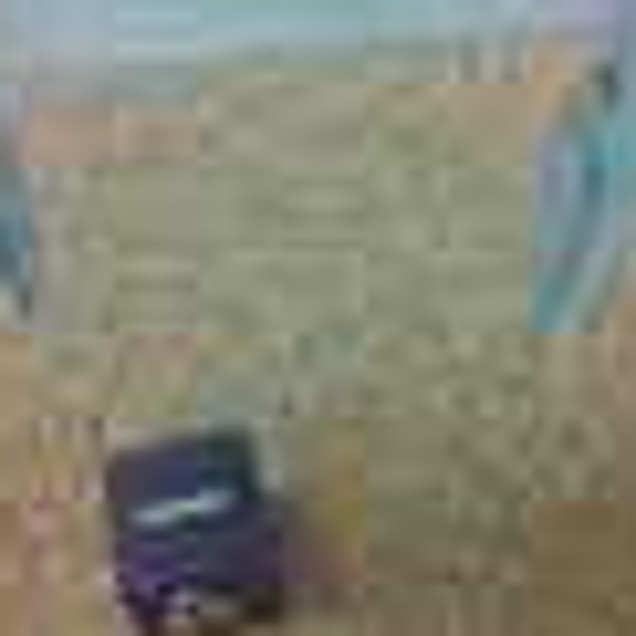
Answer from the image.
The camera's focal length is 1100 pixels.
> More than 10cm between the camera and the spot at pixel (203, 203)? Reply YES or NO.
YES
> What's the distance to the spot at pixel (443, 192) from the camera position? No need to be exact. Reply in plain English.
34cm, roughly.
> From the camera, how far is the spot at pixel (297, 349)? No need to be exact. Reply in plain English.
It's about 31cm away.
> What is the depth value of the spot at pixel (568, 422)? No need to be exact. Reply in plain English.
Estimated at 29cm.
